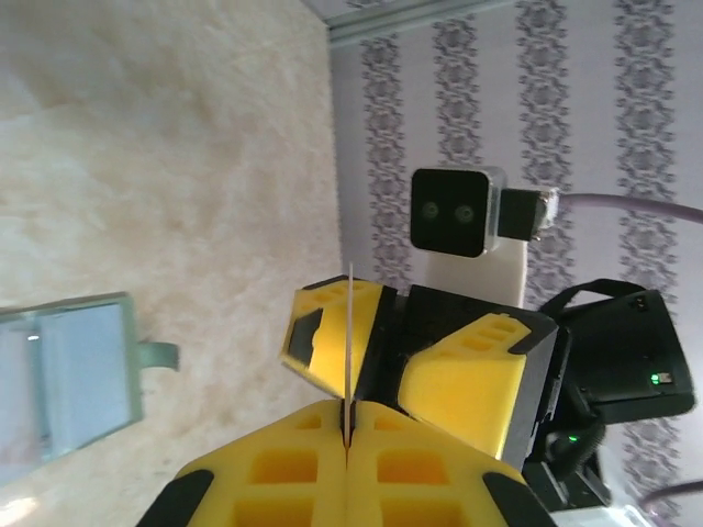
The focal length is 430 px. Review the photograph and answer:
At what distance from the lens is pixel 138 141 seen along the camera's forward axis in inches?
14.55

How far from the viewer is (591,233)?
2.193 ft

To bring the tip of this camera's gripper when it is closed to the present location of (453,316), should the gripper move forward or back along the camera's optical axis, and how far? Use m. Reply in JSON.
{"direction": "forward", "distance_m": 0.113}

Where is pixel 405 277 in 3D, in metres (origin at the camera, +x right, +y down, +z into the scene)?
(0.112, 0.018, 0.790)

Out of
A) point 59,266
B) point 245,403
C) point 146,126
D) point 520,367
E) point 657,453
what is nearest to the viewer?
point 520,367

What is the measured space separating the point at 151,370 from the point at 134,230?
12.2 centimetres

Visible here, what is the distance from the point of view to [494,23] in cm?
70.3

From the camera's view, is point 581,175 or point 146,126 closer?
point 146,126

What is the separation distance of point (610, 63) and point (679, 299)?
1.204ft

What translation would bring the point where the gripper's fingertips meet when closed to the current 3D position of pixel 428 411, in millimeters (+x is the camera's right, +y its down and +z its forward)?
(25, 9, 36)

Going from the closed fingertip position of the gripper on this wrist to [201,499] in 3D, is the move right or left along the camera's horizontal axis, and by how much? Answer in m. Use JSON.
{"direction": "left", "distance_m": 0.020}

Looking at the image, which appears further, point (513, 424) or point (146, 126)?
point (146, 126)

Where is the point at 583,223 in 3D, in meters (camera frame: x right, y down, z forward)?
(0.375, -0.069, 0.672)

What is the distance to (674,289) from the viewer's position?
63.0 cm

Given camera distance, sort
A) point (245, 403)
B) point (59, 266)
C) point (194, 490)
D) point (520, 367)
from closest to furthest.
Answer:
point (194, 490) → point (520, 367) → point (59, 266) → point (245, 403)

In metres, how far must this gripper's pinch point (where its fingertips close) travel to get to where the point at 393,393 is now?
0.127

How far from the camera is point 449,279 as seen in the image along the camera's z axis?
227mm

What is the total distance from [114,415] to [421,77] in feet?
2.272

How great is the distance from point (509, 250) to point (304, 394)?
479mm

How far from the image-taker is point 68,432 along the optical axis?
11.66 inches

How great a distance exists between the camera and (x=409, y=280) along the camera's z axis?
2.587ft

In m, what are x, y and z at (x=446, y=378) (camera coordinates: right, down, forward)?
(0.031, 0.034, 0.131)

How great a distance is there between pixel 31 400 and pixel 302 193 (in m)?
0.435

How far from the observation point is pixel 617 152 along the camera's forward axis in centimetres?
64.7

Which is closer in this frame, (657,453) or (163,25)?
(163,25)

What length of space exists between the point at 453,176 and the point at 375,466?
161 millimetres

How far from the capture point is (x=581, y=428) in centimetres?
25.4
